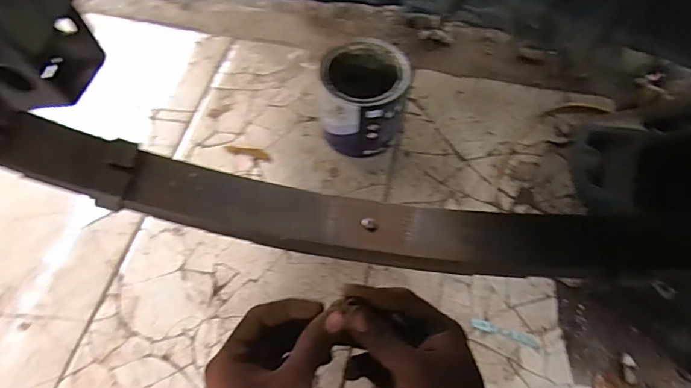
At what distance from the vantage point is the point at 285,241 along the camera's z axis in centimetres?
48.0

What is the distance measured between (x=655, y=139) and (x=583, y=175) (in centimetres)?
11.7

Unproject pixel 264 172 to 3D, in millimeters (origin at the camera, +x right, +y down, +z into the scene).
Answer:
(-146, -39, 809)

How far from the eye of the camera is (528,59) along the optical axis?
0.903 meters

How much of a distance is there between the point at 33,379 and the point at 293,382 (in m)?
0.565

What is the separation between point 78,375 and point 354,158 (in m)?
0.546

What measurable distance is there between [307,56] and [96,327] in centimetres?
62.6

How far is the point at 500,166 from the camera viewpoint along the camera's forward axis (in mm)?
809

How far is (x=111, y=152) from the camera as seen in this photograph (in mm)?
449

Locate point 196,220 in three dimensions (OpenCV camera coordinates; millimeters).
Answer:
(-156, 28, 471)

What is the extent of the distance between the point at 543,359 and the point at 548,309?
0.077 meters

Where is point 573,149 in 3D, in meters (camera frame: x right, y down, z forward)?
(0.407, -0.080, 0.801)

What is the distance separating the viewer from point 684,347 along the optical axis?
661 mm

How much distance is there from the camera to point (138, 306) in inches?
27.58

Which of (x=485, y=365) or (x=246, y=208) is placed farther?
(x=485, y=365)

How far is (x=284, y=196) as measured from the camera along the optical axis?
1.636 feet

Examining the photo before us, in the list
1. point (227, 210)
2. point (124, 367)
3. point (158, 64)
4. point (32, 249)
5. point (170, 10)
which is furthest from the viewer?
point (170, 10)

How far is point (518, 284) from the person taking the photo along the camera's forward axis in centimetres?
72.0

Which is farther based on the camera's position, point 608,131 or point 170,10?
point 170,10

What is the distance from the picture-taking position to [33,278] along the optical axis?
712 millimetres

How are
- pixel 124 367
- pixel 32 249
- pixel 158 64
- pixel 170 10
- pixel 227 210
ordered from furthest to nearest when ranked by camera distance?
pixel 170 10, pixel 158 64, pixel 32 249, pixel 124 367, pixel 227 210

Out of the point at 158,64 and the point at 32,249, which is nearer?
the point at 32,249

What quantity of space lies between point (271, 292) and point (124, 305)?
22.7cm
